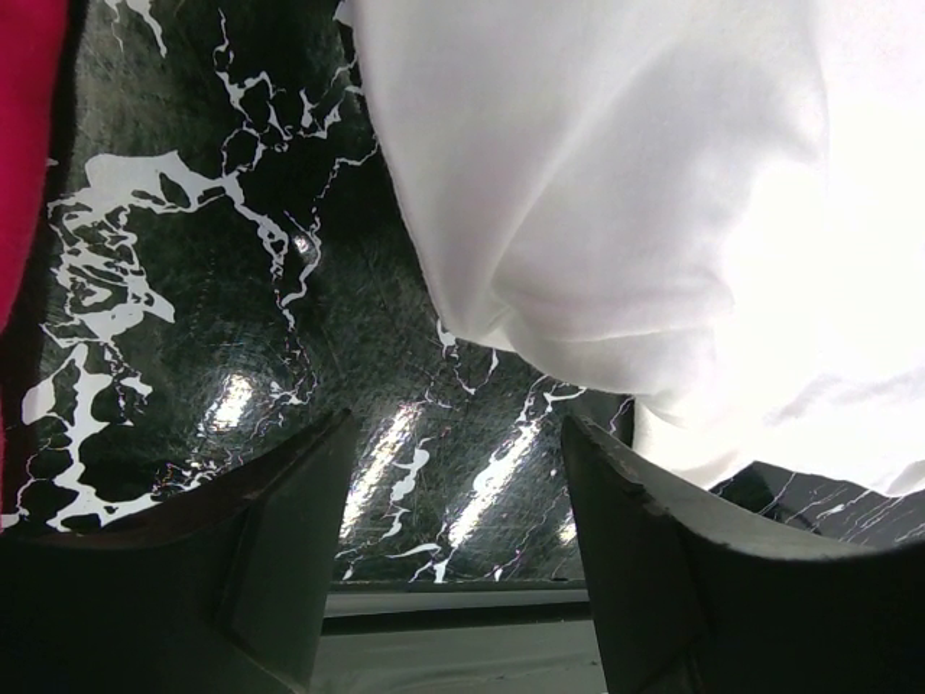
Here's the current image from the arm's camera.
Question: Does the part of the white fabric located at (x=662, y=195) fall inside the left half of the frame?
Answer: no

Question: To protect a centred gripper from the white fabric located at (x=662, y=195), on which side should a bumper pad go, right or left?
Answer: right

